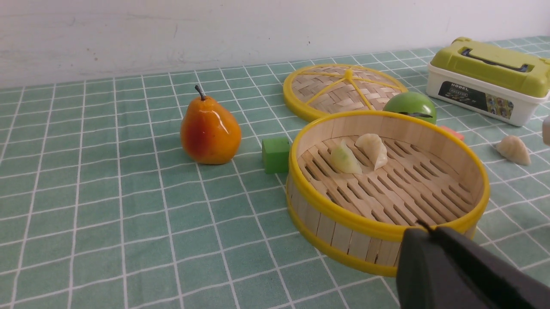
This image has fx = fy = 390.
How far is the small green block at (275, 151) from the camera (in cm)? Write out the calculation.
Actual span ≈ 4.6 cm
Opposite edges: (275, 138), (276, 172)
Span in the image = √((276 - 275)² + (172 - 138)²) = 34 px
Distance = focal length × actual span / span in the image = 390 × 4.6 / 34 = 52.8 cm
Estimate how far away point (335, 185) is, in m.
0.45
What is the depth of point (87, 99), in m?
0.65
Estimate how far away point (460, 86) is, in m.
0.65
